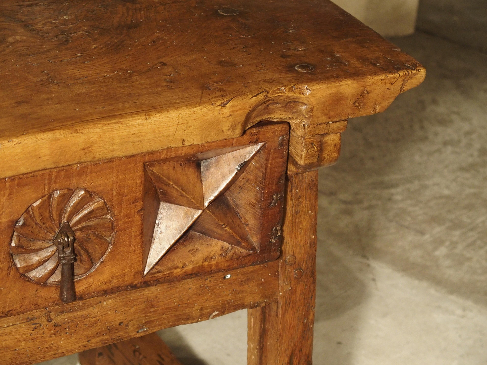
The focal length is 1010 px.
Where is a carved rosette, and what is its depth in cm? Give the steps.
Location: (48, 226)
Opposite edges: (15, 263), (107, 206)
Span in the image = sqrt((107 - 15)**2 + (263 - 206)**2) = 108 px
True span ~ 10.9 cm
Depth = focal length * true span / span in the image = 1010 * 10.9 / 108 = 101.9 cm
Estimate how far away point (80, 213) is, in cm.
101.1
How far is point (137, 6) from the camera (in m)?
1.236
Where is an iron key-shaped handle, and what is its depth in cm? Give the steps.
Location: (65, 262)
Opposite edges: (64, 222), (67, 302)
Span in the image = sqrt((67 - 64)**2 + (302 - 222)**2) = 80 px
True span ~ 8.0 cm
Depth = focal length * true span / span in the image = 1010 * 8.0 / 80 = 101.0 cm
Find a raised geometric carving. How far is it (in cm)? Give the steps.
Location: (194, 200)
Opposite edges: (144, 243), (263, 143)
Span in the image = sqrt((263 - 144)**2 + (243 - 143)**2) = 155 px
True span ~ 16.4 cm
Depth = focal length * true span / span in the image = 1010 * 16.4 / 155 = 106.9 cm
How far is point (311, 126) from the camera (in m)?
1.061
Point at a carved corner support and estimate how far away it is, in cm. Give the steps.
Location: (304, 129)
Opposite edges: (270, 97), (335, 162)
Span in the image = sqrt((335 - 270)**2 + (162 - 97)**2) = 92 px
True span ~ 9.8 cm
Depth = focal length * true span / span in the image = 1010 * 9.8 / 92 = 107.6 cm
